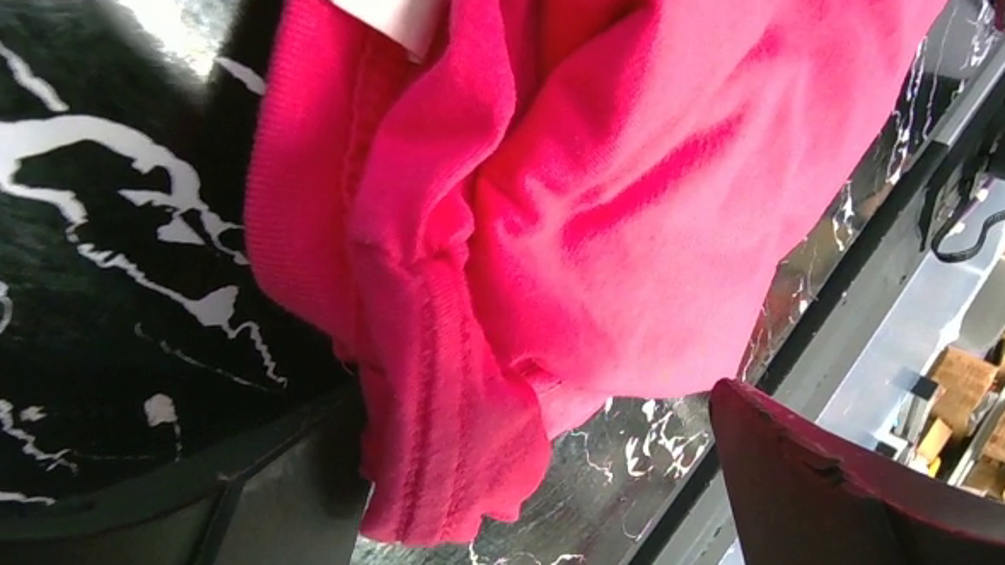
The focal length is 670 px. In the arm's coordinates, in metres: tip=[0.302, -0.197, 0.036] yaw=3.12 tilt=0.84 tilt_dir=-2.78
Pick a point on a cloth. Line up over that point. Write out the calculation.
Cloth: pixel (536, 224)
Where the gripper would land: (523, 383)
Offset right in the image ~ 0.002 m
Offset up in the image ~ 0.040 m
Image right, in the arm's axes = (cos(yaw), sin(yaw)) = (cos(3.12), sin(3.12)) = (-1.000, 0.022)
Image up, in the arm's axes = (-sin(yaw), cos(yaw)) = (-0.022, -1.000)
Move = offset right * image right + offset up * image up = 0.002 * (-1.000, 0.022) + 0.040 * (-0.022, -1.000) = (-0.003, -0.040) m
Target = tip + move = (0.302, -0.197) + (-0.003, -0.040) = (0.299, -0.237) m
Length of the move = sqrt((-0.003)**2 + (-0.040)**2) = 0.040 m
Lined up to begin with (within 0.02 m)? 0.040 >= 0.02, so no
